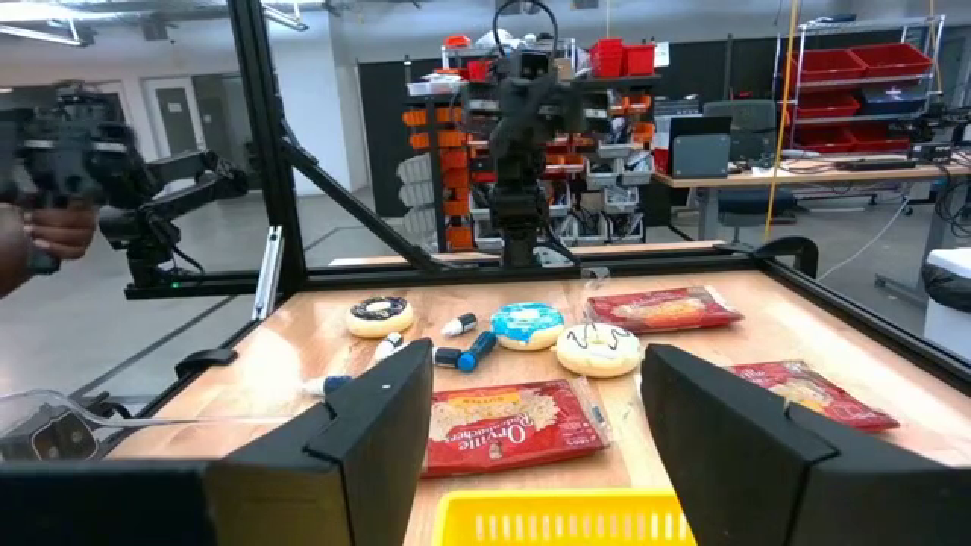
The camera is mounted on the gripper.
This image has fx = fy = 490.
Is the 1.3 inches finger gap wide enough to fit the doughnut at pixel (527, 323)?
no
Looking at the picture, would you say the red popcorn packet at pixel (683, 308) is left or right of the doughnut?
right
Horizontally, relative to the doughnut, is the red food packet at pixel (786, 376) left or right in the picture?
right
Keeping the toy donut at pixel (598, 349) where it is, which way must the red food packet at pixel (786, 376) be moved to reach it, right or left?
left
